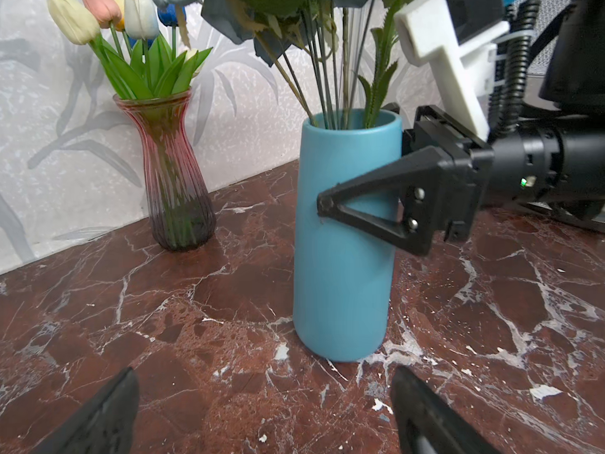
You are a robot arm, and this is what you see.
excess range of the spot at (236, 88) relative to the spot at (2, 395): 35 centimeters
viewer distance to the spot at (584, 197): 22 centimeters
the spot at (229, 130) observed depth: 62 centimeters
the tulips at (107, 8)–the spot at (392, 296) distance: 47 centimeters
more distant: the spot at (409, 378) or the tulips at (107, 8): the tulips at (107, 8)
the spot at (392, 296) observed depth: 38 centimeters
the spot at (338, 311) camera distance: 26 centimeters
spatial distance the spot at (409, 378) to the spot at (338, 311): 17 centimeters
